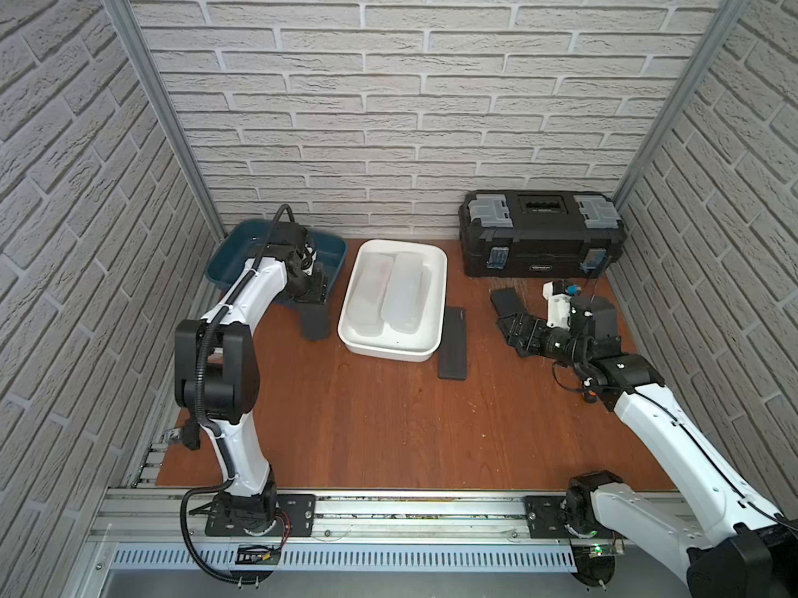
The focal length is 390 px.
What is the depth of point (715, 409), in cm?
81.9
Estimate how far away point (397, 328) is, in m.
1.007
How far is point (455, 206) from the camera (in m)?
1.178
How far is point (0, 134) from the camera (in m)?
0.547
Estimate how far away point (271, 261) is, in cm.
66.1
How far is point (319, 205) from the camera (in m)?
1.189
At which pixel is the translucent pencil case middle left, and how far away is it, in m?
(369, 291), 0.995 m
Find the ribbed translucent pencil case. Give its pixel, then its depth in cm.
(406, 308), 97.1 cm
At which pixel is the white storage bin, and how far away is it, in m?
(422, 344), 0.980 m
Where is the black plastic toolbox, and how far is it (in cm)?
(504, 233), 101.2 cm
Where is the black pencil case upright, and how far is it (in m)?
(452, 354), 0.959 m
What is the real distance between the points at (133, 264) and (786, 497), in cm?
130.3
